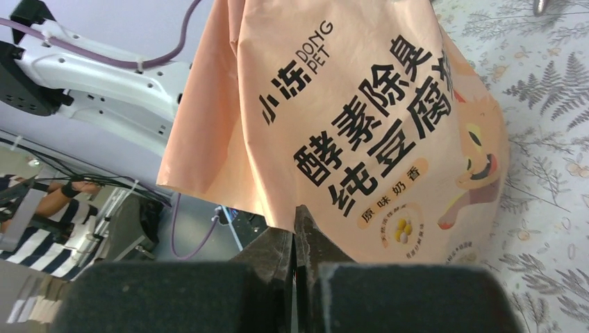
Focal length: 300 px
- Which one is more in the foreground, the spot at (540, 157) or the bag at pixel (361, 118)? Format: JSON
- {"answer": "bag at pixel (361, 118)"}
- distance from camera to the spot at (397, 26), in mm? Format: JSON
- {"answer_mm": 170}
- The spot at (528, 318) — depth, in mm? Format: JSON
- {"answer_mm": 254}
